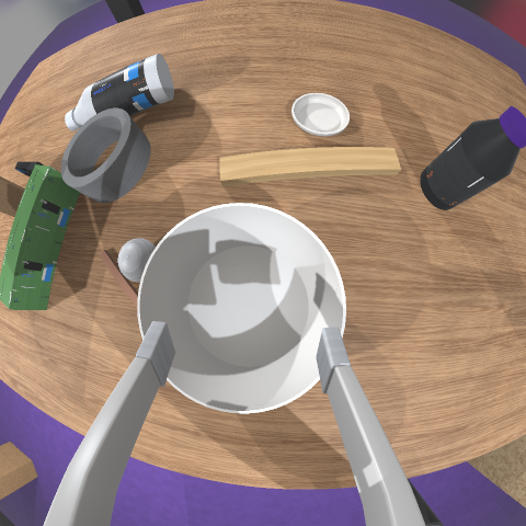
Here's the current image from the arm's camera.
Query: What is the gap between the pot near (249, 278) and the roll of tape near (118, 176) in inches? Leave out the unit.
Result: 4.3
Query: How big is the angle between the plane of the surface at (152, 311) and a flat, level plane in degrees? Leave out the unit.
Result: 79
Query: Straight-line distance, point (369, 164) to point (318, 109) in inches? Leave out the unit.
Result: 3.5
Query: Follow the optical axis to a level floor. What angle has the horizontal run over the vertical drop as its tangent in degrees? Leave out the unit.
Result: 9
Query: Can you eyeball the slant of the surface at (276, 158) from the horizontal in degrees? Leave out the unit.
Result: 0
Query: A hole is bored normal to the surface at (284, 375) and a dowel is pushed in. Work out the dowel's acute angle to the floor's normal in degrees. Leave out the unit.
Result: 73
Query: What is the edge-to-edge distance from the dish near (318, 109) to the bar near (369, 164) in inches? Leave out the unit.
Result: 0.6
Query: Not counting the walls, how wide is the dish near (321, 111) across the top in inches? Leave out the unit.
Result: 2.3
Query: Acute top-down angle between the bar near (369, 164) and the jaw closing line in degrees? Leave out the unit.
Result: 7
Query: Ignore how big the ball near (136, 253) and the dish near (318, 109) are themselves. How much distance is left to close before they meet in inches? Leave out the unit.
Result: 7.1
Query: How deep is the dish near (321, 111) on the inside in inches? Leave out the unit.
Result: 0.4
